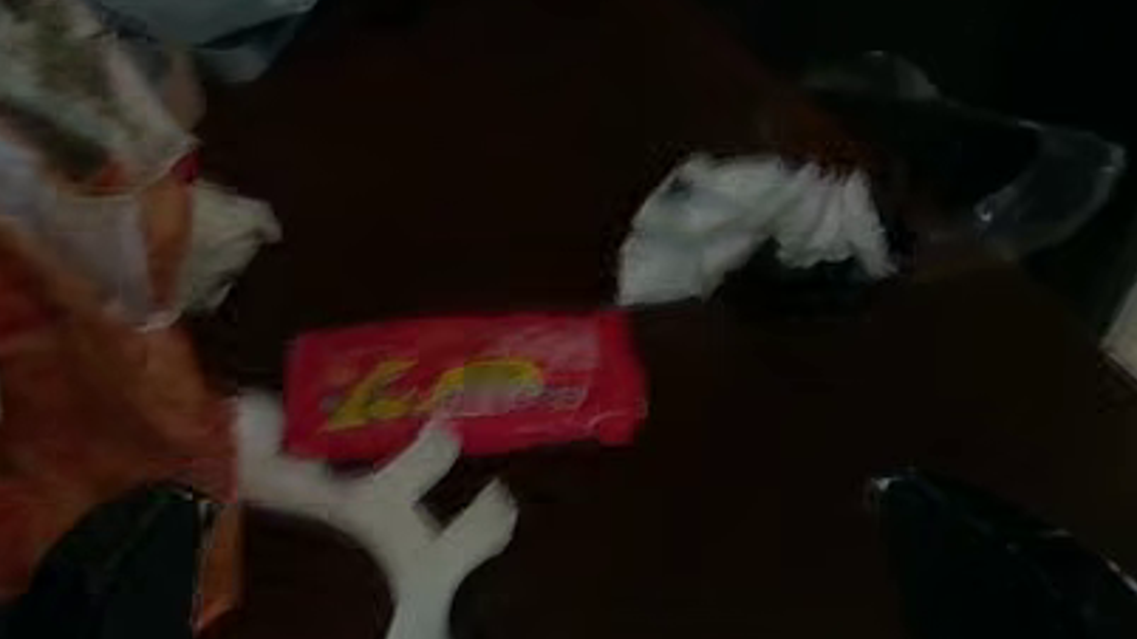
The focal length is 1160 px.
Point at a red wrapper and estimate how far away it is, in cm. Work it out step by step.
Position in the image: (516, 383)
Opposite edges: (287, 394), (640, 377)
Apparent size = sqrt((640 - 287)^2 + (394 - 377)^2) = 353 px
True size: about 7.9 cm
Depth = focal length * true size / apparent size = 1160 * 7.9 / 353 = 26.0 cm
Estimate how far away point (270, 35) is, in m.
0.347
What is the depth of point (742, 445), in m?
0.241
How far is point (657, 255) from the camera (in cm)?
26.5
